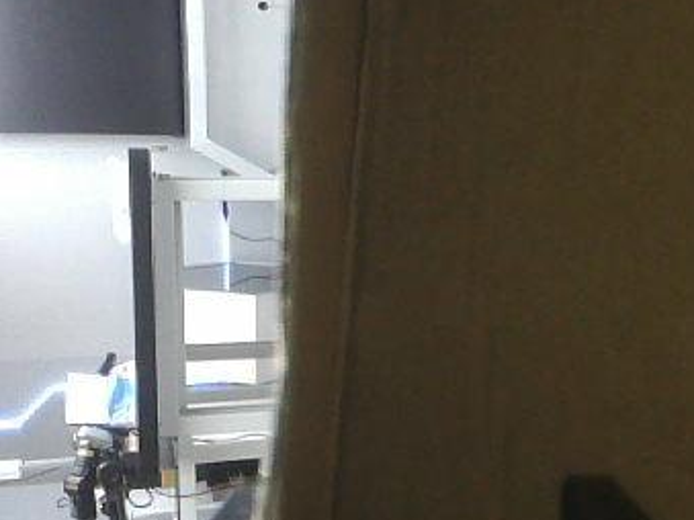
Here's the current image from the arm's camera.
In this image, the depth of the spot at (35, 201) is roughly 477 cm.
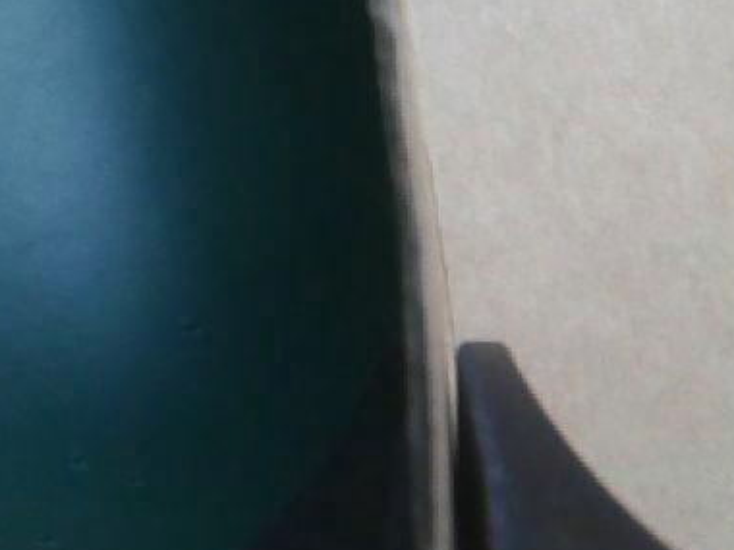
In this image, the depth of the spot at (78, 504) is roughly 18 cm.
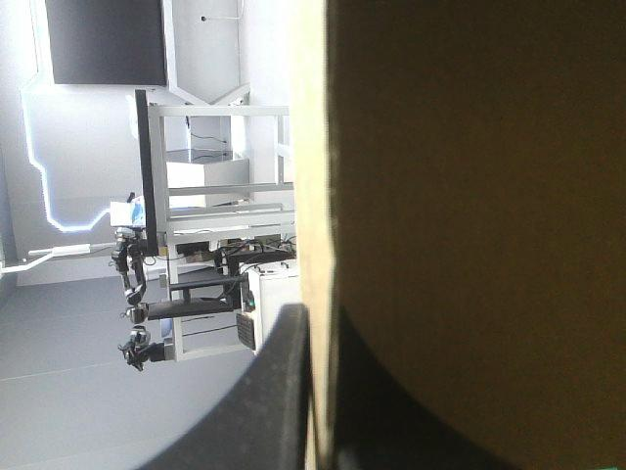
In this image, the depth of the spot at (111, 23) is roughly 408 cm.
